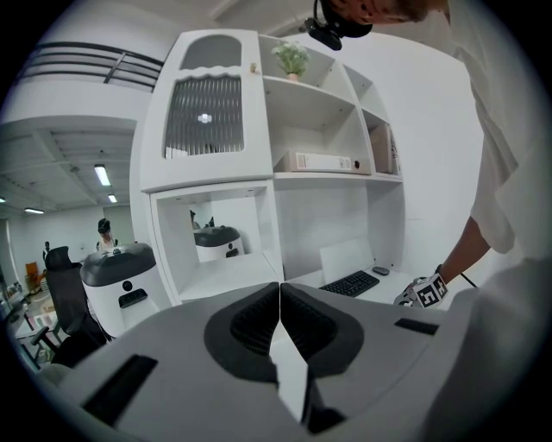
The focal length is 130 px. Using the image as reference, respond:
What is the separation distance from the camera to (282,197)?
638 mm

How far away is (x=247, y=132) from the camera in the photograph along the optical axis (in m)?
0.260

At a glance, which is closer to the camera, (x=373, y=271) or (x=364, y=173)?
(x=364, y=173)

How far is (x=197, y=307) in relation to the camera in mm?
64

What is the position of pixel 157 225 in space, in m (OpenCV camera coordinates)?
(-0.265, 0.015, 0.227)

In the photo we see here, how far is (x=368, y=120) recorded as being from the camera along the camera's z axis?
1.530ft

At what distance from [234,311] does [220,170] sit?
0.855 ft

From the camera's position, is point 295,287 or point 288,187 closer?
point 295,287

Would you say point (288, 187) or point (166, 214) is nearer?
point (166, 214)

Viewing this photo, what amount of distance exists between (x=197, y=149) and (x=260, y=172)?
15.1 cm

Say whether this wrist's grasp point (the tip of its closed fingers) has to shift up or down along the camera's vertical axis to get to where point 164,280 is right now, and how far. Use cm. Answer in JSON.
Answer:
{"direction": "down", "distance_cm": 9.4}

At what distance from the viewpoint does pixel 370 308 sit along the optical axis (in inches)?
2.28

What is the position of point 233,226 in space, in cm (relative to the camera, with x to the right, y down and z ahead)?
(-54.3, 9.1, 153.9)

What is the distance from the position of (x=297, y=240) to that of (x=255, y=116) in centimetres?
58.9

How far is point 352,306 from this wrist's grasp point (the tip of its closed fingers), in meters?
0.059

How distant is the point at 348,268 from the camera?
0.658 metres

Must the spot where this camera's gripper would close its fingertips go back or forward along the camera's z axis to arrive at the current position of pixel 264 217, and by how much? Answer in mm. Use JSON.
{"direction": "forward", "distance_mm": 263}

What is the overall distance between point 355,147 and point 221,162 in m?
0.516

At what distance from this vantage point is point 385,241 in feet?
2.138

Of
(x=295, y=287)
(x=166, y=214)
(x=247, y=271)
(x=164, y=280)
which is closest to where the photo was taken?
(x=295, y=287)

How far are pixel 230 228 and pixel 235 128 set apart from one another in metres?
1.050

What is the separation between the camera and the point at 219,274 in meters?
0.360

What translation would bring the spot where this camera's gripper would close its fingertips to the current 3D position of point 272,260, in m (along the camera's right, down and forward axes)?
(-0.024, 0.063, 0.249)

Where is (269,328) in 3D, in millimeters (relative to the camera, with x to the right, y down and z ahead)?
(-7, 87, 86)

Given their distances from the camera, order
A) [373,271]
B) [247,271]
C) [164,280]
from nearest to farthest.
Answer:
[164,280] < [247,271] < [373,271]

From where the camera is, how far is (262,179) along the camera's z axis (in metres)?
0.291

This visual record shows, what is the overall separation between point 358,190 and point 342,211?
0.187 metres
